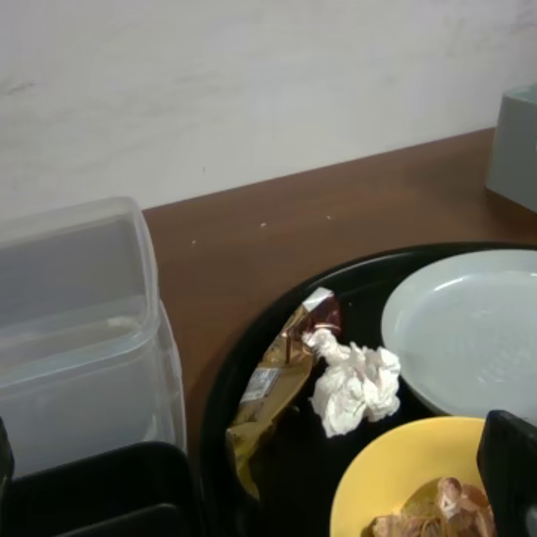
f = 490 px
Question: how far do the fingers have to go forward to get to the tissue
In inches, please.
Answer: Close to 5.7 inches.

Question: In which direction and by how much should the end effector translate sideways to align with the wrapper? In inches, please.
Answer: Estimate: 0.7 inches to the right.

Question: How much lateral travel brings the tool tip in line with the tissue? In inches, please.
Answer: 2.4 inches to the right, roughly.

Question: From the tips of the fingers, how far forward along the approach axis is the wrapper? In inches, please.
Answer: Around 6.7 inches to go.

